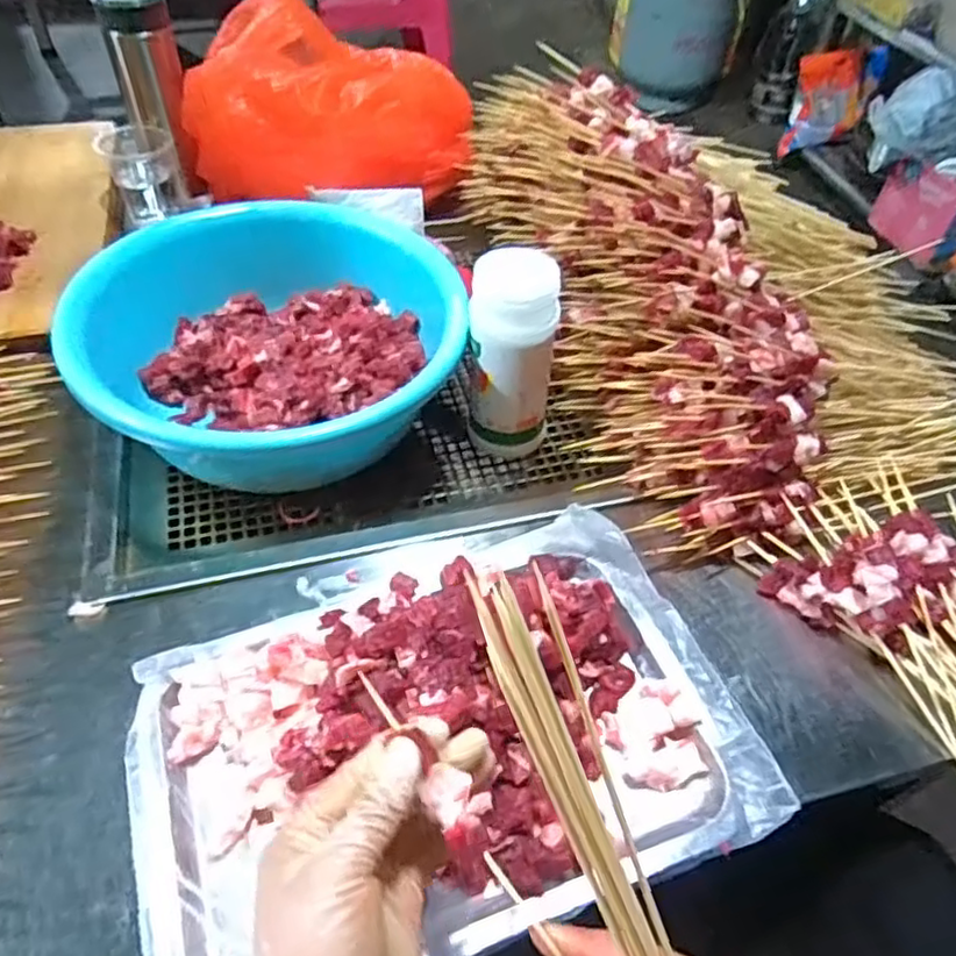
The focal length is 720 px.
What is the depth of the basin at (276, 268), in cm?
59.1
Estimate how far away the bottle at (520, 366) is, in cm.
54.8
